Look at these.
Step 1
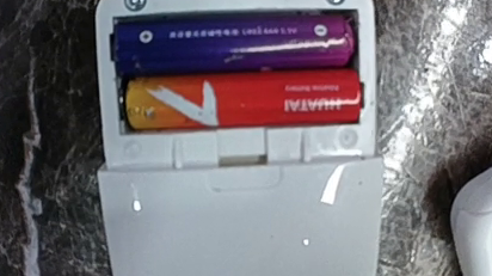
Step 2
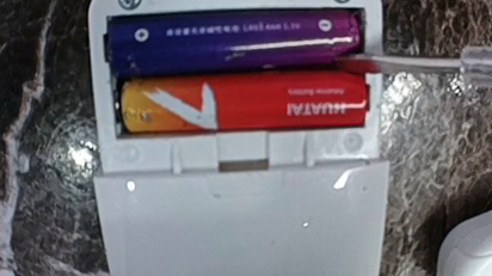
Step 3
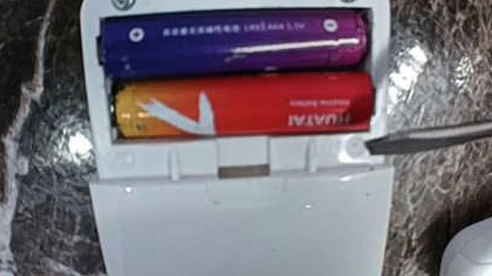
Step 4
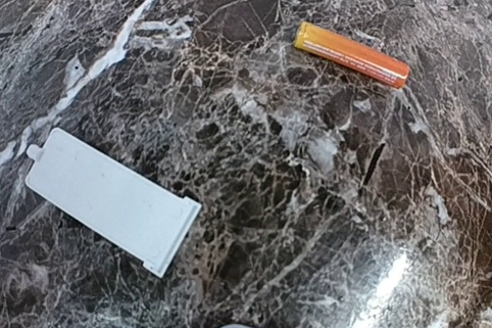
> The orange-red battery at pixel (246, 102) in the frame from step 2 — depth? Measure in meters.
approximately 0.069 meters
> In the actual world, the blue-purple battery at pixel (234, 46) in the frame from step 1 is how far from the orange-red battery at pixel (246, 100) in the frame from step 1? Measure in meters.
approximately 0.010 meters
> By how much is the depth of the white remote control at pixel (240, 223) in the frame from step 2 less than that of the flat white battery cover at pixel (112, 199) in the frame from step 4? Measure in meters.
0.039 meters
